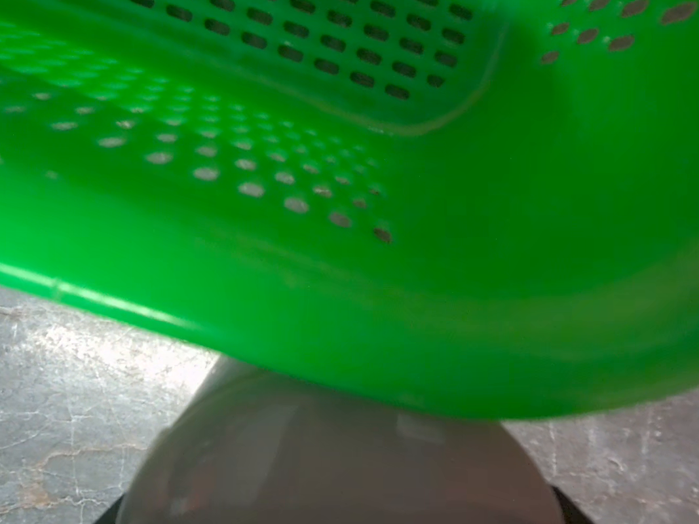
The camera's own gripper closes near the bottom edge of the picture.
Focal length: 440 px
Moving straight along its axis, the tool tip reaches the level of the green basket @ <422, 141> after 0.078 meters.
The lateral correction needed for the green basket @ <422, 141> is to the right.
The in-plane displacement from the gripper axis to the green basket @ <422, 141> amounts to 0.027 meters to the right and 0.059 meters up.
